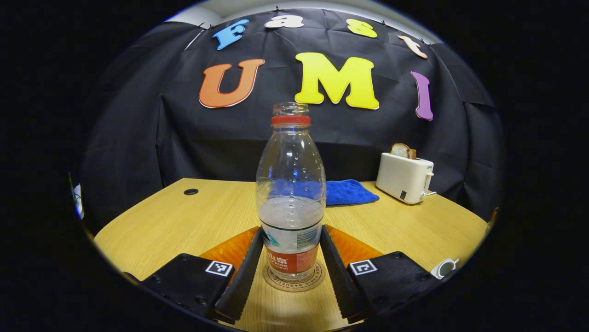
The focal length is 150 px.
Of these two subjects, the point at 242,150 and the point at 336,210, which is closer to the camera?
the point at 336,210

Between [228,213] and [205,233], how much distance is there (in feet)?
0.298

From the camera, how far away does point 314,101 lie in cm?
46.5

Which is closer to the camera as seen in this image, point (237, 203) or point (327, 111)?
point (237, 203)

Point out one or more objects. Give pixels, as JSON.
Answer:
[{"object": "round coaster", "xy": [276, 282]}, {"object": "clear water bottle", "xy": [291, 184]}, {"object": "teapot", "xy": [444, 267]}]

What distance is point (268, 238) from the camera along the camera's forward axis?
0.114 m

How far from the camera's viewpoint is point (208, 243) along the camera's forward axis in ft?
0.620

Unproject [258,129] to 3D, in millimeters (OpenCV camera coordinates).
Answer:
(-124, -152, 486)

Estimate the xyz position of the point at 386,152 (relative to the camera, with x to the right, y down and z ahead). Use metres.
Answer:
(0.366, -0.067, 0.490)

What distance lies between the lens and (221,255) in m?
0.085

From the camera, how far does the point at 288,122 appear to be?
10.0 centimetres

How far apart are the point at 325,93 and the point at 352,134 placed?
0.651ft

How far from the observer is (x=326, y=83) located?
0.447 meters

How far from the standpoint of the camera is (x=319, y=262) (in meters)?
0.165

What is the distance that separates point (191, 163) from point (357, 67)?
0.842 m

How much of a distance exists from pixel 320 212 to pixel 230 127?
498 millimetres

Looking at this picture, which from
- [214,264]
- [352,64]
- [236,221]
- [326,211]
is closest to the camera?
[214,264]

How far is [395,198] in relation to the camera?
0.388 metres
